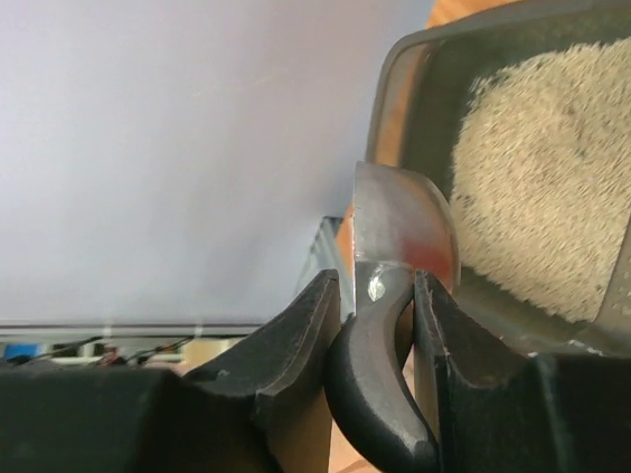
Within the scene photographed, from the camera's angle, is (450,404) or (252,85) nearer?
(450,404)

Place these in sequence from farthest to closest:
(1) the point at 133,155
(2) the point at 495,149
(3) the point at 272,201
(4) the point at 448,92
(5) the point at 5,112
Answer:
(3) the point at 272,201, (1) the point at 133,155, (5) the point at 5,112, (4) the point at 448,92, (2) the point at 495,149

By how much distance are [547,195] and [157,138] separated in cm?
53.8

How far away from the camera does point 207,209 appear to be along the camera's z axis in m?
0.813

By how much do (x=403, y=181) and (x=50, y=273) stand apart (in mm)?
802

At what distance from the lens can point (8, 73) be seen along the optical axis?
617 millimetres

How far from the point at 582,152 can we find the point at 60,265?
78.4 centimetres

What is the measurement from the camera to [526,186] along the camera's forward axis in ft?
1.376

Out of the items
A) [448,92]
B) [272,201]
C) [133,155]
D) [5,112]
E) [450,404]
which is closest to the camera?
[450,404]

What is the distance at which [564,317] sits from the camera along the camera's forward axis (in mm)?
371

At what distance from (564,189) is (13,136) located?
0.671 meters

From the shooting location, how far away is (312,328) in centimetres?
9.8

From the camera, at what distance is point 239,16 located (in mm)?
618

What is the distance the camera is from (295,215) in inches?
33.95

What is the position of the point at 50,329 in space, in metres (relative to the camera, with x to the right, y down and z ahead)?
(-0.457, 0.161, 0.899)

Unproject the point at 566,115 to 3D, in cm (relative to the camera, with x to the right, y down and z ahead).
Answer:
(21.2, -10.2, 37.9)

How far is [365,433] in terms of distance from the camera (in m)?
0.089

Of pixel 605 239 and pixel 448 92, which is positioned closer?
pixel 605 239

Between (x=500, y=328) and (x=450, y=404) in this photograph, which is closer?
(x=450, y=404)

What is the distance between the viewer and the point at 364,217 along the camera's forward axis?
0.552ft

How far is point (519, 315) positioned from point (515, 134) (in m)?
0.185

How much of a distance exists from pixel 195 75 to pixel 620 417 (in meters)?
0.694

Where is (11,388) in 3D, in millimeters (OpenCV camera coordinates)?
(-21, 11, 36)
